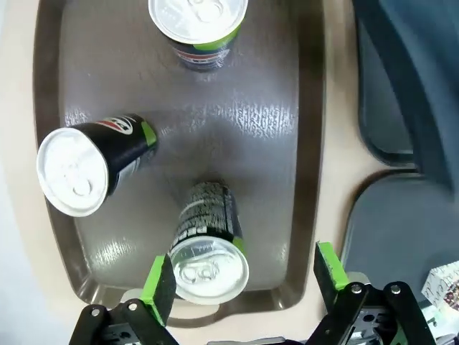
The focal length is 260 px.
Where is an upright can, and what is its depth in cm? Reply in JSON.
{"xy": [208, 259], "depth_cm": 14.6}
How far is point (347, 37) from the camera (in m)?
0.227
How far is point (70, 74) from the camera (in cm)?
22.0
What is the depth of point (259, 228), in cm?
27.8
